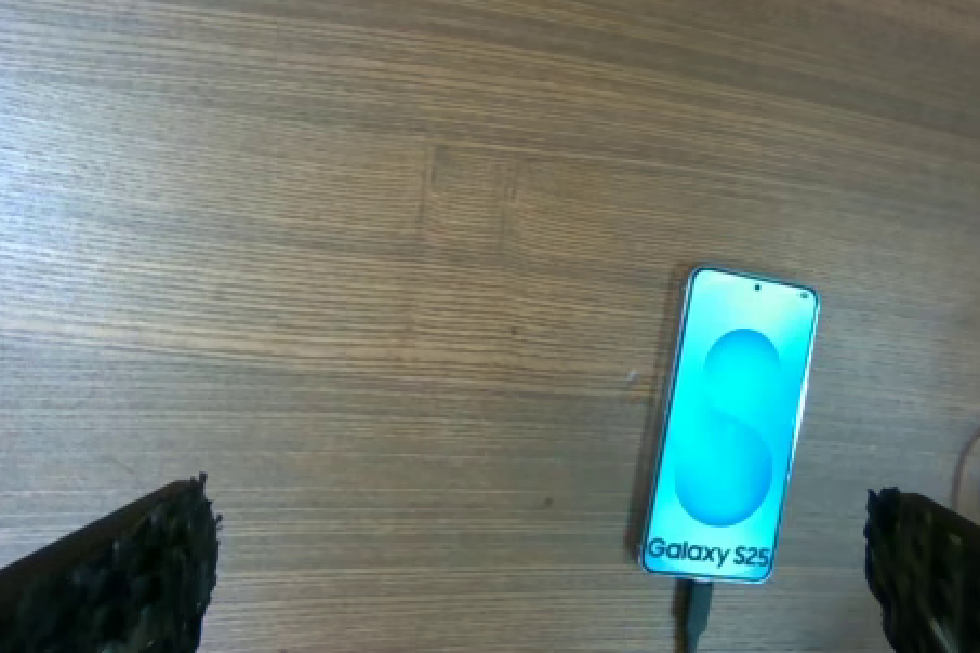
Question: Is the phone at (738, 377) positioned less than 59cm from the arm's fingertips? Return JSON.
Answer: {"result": true}

